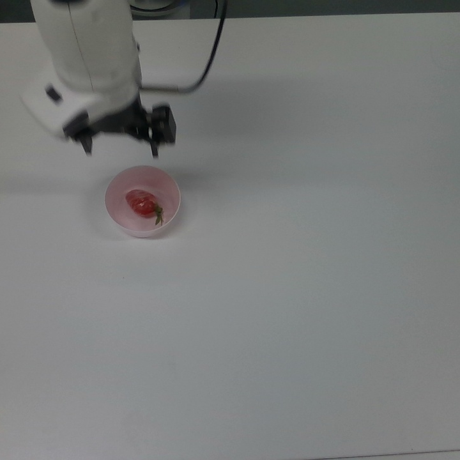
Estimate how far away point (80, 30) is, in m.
0.487
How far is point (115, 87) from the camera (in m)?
0.576
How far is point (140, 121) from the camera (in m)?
0.688
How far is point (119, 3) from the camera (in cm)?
49.0
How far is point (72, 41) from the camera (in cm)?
49.9
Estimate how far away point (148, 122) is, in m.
0.725
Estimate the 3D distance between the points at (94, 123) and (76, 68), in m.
0.112
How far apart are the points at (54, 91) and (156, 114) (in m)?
0.144
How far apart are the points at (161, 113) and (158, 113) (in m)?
0.004
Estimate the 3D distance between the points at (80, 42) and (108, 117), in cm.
14.2
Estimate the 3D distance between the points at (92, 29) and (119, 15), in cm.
2.9
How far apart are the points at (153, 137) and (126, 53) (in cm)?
18.2
